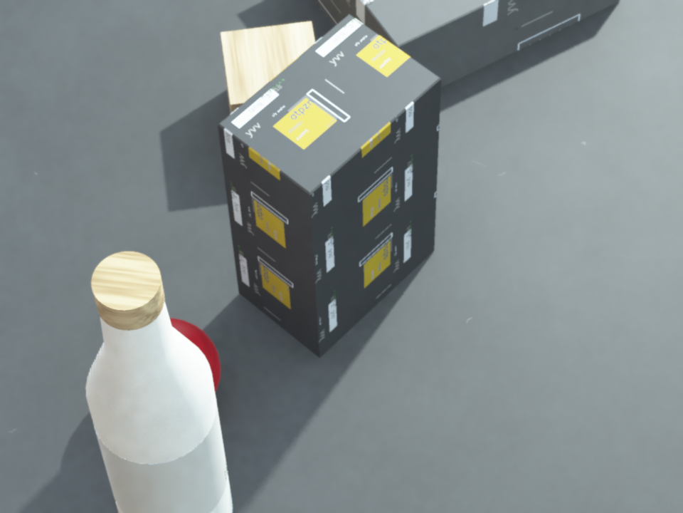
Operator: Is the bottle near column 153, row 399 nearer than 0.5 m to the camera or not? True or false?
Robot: false
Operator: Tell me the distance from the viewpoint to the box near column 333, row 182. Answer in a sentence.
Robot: In this image, the depth of the box near column 333, row 182 is roughly 0.920 m.
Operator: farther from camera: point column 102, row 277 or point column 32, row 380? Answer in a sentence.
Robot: Out of point column 102, row 277 and point column 32, row 380, the one further from the camera is point column 32, row 380.
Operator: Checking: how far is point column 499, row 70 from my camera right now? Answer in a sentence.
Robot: The distance between the lens and point column 499, row 70 is 1.152 m.
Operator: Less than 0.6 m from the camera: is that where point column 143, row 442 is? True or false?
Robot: false
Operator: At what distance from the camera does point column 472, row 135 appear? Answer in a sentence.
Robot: Point column 472, row 135 appears at a camera distance of 1.125 m.
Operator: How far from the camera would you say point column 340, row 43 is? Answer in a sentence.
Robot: Point column 340, row 43 has a depth from the camera of 0.958 m.
